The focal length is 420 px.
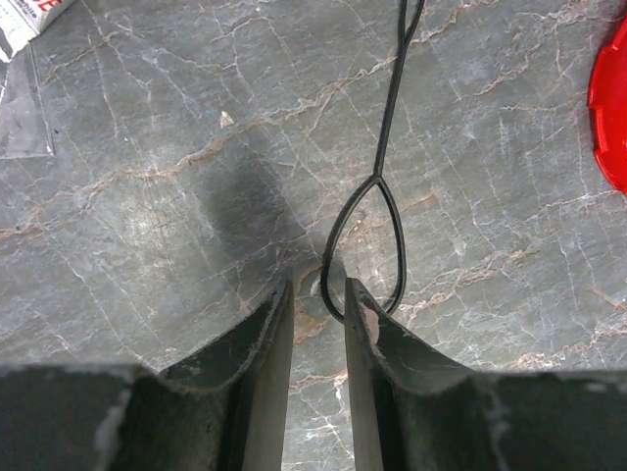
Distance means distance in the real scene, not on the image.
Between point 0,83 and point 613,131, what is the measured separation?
0.20 metres

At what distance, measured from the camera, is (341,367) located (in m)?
0.16

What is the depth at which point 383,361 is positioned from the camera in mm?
80

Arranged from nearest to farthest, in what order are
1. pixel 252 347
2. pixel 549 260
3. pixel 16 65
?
pixel 252 347
pixel 16 65
pixel 549 260

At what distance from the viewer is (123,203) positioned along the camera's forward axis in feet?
0.45

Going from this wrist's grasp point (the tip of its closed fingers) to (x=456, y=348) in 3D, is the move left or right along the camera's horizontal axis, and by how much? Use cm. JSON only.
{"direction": "right", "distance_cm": 5.7}

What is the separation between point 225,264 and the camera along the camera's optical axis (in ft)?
0.48

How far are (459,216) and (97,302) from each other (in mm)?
131

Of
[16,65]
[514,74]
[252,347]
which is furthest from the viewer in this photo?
[514,74]

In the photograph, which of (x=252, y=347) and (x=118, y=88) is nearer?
(x=252, y=347)

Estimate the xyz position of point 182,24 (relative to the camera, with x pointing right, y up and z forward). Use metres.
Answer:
(-0.039, 0.063, 0.127)

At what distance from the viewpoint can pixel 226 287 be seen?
14.9cm

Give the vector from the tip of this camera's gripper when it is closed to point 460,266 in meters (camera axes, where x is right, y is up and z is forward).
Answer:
(0.056, 0.007, 0.012)

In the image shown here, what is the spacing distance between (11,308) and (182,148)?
0.254 feet

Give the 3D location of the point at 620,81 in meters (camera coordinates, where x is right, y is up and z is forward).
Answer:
(0.107, 0.054, 0.145)

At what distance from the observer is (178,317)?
14.9 centimetres

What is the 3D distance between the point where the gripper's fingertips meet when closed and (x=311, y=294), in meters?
0.006

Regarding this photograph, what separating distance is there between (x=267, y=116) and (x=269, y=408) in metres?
0.09

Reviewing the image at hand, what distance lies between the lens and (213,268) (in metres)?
0.15

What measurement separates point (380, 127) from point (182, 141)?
0.07 meters

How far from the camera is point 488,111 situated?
148 mm

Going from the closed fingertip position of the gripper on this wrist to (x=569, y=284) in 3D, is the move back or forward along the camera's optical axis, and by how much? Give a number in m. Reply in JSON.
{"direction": "forward", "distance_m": 0.022}

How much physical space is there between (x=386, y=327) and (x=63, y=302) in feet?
0.36

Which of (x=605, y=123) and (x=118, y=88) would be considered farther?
(x=605, y=123)

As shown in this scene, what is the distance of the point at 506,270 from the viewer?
0.17 meters

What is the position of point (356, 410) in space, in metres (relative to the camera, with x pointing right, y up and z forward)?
(0.012, -0.051, 0.123)
